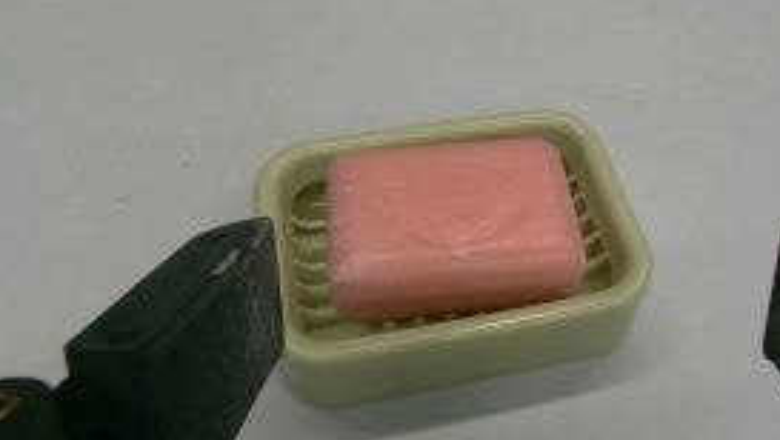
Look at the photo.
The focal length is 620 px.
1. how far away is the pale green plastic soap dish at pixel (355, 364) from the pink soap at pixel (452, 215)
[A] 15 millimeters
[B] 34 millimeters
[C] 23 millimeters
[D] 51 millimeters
[D]
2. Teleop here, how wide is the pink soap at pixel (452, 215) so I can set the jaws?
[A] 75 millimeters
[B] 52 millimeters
[B]
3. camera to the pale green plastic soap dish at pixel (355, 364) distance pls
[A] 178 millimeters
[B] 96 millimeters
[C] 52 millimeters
[A]
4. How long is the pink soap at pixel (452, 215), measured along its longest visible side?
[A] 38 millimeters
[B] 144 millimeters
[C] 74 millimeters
[C]
